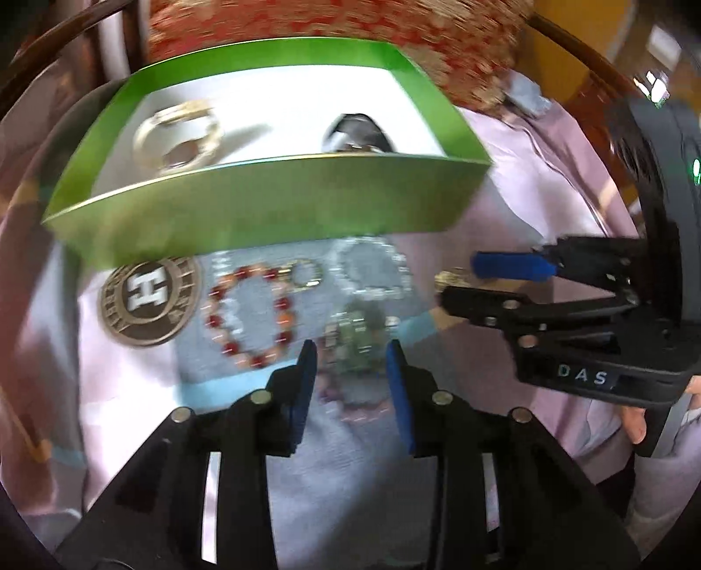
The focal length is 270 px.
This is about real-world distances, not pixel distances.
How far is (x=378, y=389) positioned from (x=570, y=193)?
0.311m

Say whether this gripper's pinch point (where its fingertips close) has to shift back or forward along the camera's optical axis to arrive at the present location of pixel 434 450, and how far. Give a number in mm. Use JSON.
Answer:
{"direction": "back", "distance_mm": 67}

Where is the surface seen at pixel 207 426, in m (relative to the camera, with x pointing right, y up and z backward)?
(-0.045, -0.047, -0.067)

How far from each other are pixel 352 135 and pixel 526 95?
1.033 ft

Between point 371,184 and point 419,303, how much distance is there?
7.9 centimetres

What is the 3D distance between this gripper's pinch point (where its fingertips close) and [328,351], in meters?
0.021

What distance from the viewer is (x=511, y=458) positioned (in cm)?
5.1

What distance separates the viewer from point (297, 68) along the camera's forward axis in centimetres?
21.7

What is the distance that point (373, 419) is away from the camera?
0.131m

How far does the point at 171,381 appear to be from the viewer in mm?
120

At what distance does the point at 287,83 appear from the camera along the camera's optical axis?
0.229 metres

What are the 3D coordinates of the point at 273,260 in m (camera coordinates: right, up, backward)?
(-0.049, 0.012, -0.166)

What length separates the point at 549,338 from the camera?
77 millimetres

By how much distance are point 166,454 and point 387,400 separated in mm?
114

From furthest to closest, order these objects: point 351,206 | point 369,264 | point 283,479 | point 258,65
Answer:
point 258,65
point 369,264
point 351,206
point 283,479

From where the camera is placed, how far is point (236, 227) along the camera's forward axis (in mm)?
144

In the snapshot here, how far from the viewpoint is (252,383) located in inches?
5.15

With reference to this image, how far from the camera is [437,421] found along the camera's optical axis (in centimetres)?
7.0

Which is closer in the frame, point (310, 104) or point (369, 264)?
point (369, 264)

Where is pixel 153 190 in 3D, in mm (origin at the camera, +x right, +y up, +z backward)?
(-94, 42, -97)

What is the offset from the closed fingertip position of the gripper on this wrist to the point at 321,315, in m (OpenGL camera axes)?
(-0.016, 0.014, -0.024)

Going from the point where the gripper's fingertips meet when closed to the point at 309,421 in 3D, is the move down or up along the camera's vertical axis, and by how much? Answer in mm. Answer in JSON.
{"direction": "down", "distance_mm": 40}

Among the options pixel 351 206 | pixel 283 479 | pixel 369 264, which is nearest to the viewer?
pixel 283 479

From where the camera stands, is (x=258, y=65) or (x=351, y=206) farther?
(x=258, y=65)

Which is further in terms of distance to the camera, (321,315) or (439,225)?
(439,225)

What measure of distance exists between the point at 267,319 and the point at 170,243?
3.09 inches

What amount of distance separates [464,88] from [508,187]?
5.84 inches
